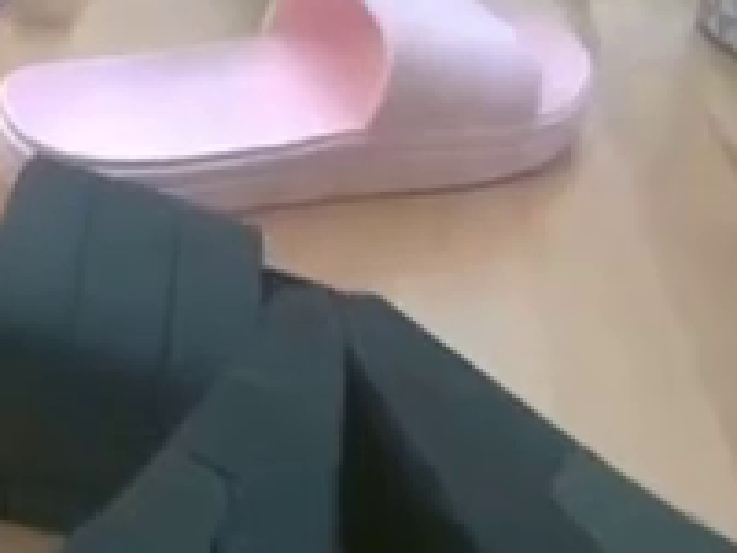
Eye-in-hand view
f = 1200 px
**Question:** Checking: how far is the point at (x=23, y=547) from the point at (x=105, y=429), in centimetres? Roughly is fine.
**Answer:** 4 centimetres

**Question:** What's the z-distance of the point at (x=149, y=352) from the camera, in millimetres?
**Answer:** 269 millimetres

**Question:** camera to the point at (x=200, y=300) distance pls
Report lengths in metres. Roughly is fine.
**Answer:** 0.29 metres

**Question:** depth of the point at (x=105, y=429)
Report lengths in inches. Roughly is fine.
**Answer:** 10 inches

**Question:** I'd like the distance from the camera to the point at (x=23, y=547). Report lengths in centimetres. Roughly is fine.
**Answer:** 28 centimetres

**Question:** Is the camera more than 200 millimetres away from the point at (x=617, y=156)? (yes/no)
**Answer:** yes

